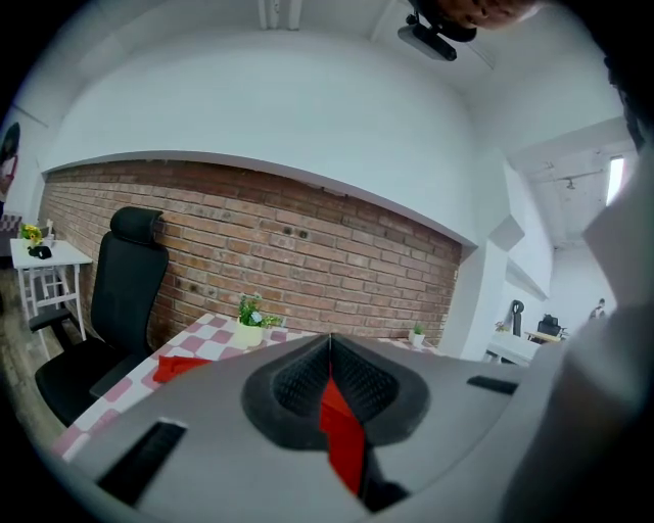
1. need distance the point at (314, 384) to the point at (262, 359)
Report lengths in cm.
I'd say 3.9 cm.
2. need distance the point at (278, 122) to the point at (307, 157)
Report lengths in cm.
I'd say 21.8 cm.
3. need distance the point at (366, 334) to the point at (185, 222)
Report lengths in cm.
I'd say 106.1 cm.
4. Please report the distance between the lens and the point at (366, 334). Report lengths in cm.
76.7 cm, roughly.
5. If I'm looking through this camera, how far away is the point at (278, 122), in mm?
The camera is 498 mm from the point at (278, 122).
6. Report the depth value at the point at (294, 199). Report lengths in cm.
66.7 cm, roughly.
